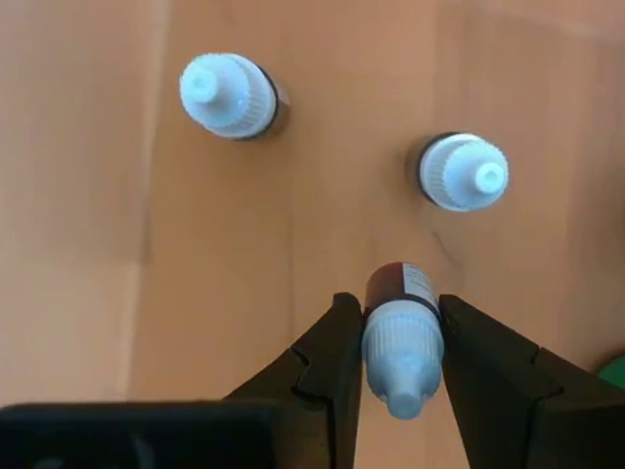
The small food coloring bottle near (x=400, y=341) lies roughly 0.9 in from the fingertips.
